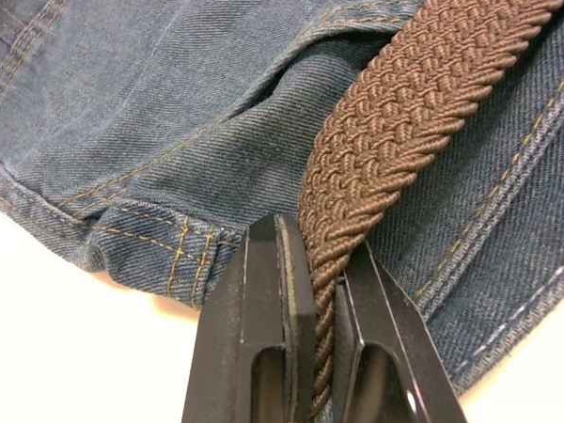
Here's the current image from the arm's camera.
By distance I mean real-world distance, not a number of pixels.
Between the spot at (164,109) and the spot at (174,289), the distance is 63 millimetres.
The distance from the camera to the spot at (164,109) exceeds that to the spot at (174,289) by 29 millimetres.
Of the spot at (163,17) and the spot at (355,418), the shallower in depth is the spot at (355,418).
The estimated depth of the spot at (392,194) from the camera is 70 millimetres.
Between the spot at (473,264) and the spot at (11,87), the more distant from the lens is the spot at (11,87).
Measured point to point, the spot at (355,418) and the spot at (11,87) are 208 millimetres apart.
